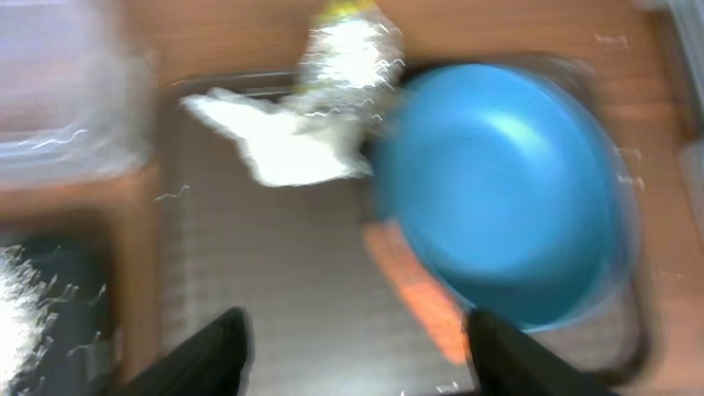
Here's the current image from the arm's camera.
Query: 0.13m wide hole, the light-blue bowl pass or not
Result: no
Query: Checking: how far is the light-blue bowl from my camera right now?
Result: Its depth is about 0.324m.
